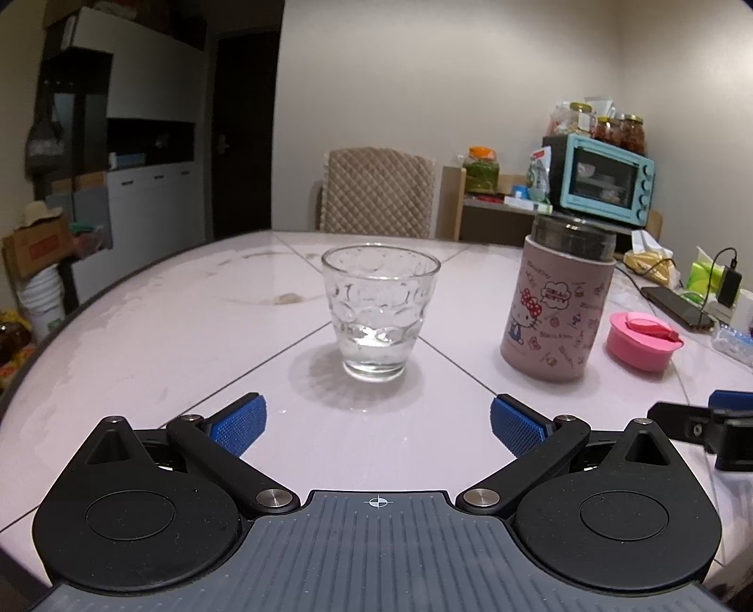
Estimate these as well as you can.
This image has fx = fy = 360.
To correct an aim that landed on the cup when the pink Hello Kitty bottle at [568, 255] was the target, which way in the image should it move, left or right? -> right
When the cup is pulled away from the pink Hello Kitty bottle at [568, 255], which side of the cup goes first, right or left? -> left
